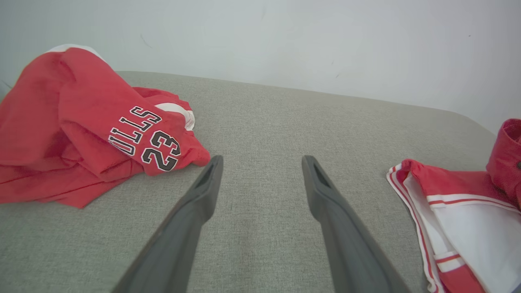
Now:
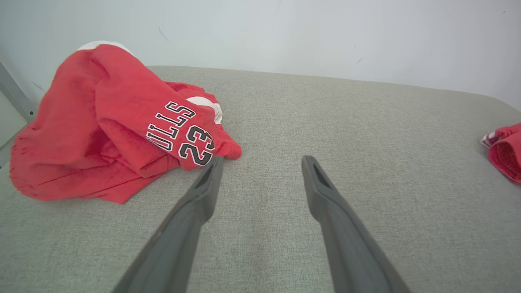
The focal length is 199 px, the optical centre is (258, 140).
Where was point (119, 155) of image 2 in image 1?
[81, 158]
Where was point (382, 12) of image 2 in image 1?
[357, 31]
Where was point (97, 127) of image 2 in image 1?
[59, 130]
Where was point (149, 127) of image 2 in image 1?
[112, 130]
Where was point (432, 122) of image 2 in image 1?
[398, 135]
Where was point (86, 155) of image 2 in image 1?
[45, 157]
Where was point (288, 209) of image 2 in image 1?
[252, 216]
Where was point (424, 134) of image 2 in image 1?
[390, 146]
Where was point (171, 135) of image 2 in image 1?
[135, 139]
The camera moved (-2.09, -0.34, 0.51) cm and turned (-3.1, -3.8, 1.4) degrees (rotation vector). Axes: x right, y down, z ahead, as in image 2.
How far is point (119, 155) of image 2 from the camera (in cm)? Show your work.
Same point in image 1: (81, 158)
Lens distortion: too large to triangulate
Depth ≈ 19.2 cm
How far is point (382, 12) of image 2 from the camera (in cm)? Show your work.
Same point in image 1: (357, 31)
Lens distortion: small
Corrected for the turn = (357, 31) rotated by (3.1, 3.8, -1.4) degrees = (375, 9)
Parallax in x = 375 − 382 = -7 px, too small to triangulate
Depth ≈ 51.1 cm
